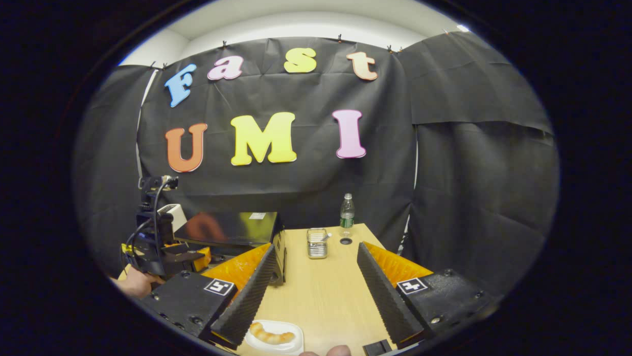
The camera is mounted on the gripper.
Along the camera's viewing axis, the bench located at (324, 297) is 34 centimetres out.
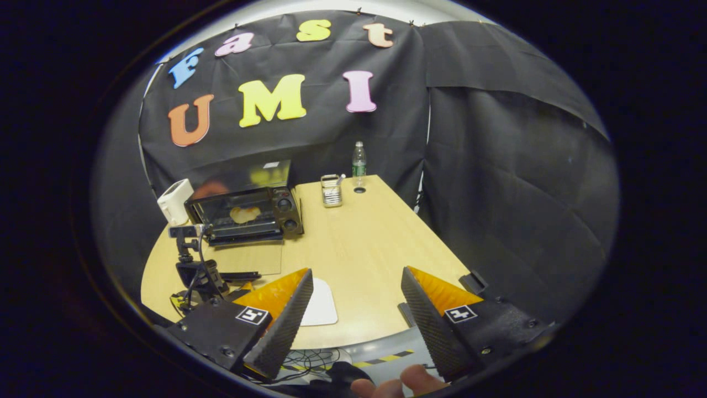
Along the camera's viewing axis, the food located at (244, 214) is 46 centimetres out.
